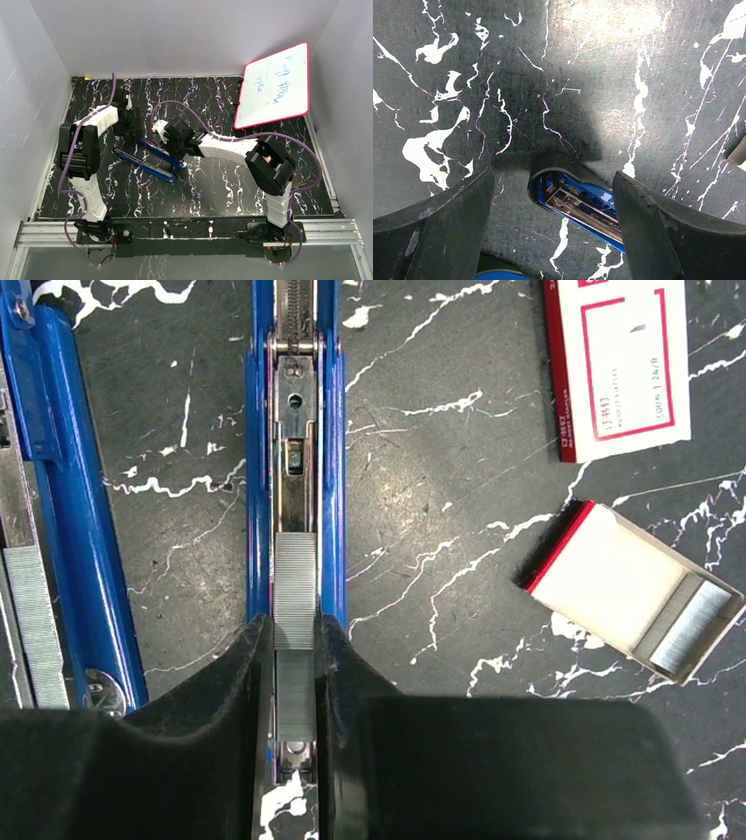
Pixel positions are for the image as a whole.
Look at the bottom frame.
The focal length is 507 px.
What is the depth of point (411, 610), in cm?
18.7
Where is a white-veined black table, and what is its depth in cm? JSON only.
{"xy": [456, 490], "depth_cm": 17.8}
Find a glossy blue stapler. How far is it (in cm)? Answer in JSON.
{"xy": [329, 455], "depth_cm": 15.5}
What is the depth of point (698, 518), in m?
0.183
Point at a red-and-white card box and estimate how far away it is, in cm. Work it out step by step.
Pixel: (618, 362)
Endpoints: (553, 372), (688, 363)
Apparent size = sqrt((688 - 553)^2 + (372 - 363)^2) = 135 px
True size ≈ 4.2 cm
Depth = focal length * true size / apparent size = 507 * 4.2 / 135 = 15.8 cm
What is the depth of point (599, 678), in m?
0.196
